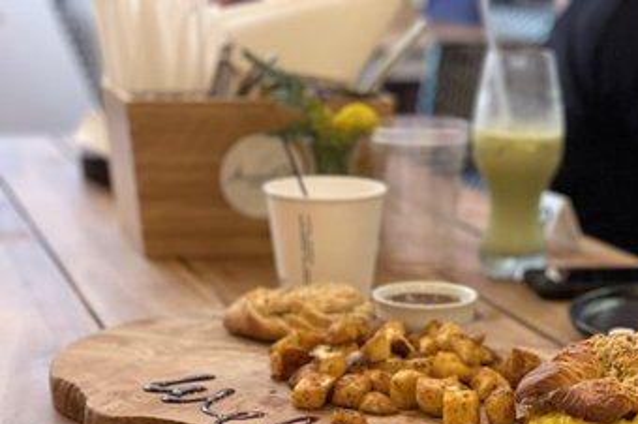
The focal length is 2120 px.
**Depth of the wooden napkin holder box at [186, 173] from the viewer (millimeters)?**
1706 millimeters

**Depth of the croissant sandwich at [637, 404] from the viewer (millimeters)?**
1223 millimeters

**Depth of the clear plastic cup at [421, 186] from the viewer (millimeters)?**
1713 millimeters

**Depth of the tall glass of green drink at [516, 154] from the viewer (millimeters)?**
1666 millimeters

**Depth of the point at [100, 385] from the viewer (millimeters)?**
1330 millimeters

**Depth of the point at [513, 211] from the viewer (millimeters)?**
1688 millimeters

